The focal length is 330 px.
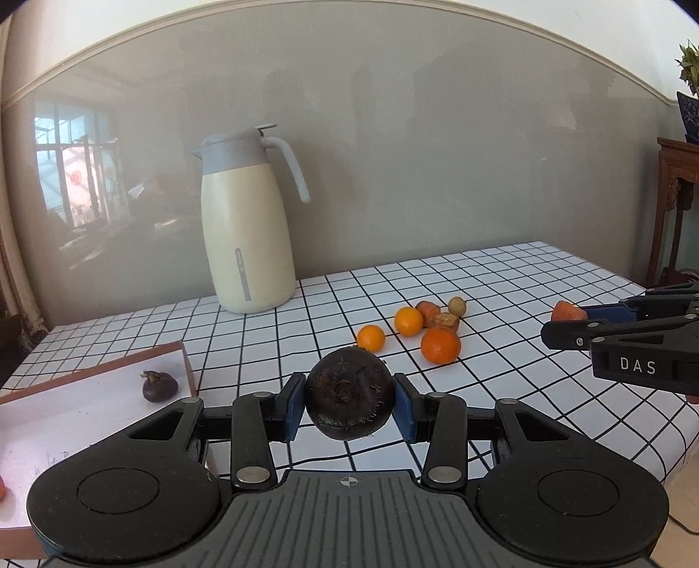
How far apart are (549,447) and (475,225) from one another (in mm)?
672

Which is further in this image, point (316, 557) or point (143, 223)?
point (143, 223)

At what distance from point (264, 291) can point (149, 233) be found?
28.2 cm

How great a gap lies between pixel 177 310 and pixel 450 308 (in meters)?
0.45

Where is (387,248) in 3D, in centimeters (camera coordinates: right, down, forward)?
(7.6, -10.5, 64.1)

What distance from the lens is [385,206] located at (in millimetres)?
609

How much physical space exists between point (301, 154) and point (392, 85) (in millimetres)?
223

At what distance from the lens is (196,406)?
0.293 feet

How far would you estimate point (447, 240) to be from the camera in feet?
2.17

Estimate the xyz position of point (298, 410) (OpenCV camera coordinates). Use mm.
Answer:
(-19, 40, 116)

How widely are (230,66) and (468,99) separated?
0.47 meters

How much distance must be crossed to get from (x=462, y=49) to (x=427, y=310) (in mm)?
570

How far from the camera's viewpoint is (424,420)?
98 mm

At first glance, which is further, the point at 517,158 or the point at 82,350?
the point at 517,158

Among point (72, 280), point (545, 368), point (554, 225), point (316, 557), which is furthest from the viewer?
point (554, 225)

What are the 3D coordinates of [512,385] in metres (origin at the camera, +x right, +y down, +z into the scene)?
(0.161, 0.082, 0.287)

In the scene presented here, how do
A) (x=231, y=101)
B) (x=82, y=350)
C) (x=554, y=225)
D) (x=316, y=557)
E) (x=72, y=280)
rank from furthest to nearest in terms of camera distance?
(x=554, y=225), (x=72, y=280), (x=231, y=101), (x=82, y=350), (x=316, y=557)

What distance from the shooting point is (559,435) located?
70 mm

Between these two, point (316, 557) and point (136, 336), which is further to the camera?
point (136, 336)

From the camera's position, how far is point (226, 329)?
1.475 feet

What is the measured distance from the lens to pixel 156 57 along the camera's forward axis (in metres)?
0.40

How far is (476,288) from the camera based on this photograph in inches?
19.51

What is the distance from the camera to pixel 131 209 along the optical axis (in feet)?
1.64
